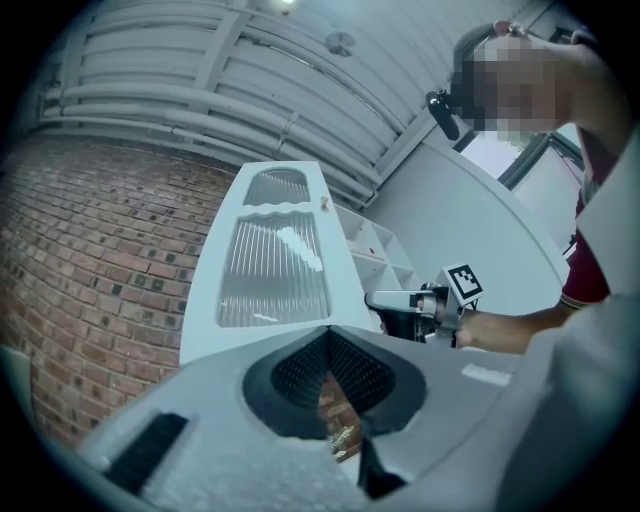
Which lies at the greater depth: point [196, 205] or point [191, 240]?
It's point [196, 205].
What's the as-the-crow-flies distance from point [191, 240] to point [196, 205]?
I'd say 9.5 in.
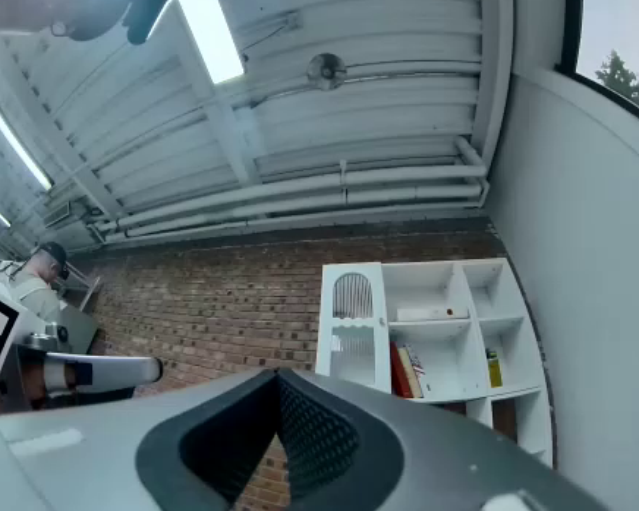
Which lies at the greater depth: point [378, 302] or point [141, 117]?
It's point [141, 117].
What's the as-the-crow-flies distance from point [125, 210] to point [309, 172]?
I'd say 94.9 in.
